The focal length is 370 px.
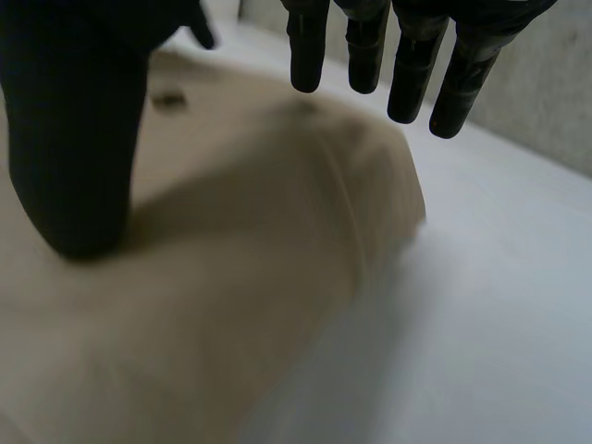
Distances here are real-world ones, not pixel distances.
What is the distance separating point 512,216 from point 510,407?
0.764 ft

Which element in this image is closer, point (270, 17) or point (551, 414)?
point (551, 414)

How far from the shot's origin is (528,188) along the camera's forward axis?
0.465 meters

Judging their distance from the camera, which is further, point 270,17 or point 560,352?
point 270,17

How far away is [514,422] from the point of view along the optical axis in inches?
9.47

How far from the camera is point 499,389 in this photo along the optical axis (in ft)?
0.835

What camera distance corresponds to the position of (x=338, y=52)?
72.4 centimetres

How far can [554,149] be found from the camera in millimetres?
521

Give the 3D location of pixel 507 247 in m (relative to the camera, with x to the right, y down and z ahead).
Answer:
(0.219, 0.029, 0.370)

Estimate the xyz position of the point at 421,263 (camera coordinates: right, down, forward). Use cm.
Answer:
(11.7, 4.0, 33.3)

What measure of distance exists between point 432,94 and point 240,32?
43.1cm

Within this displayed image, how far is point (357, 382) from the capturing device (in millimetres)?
241

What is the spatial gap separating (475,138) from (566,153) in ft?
0.397

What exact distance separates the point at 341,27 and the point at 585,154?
46.8 centimetres

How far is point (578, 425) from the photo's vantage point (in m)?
0.247

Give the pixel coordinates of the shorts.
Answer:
(231, 258)

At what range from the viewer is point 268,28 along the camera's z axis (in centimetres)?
83.0

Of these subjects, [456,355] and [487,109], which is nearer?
[456,355]
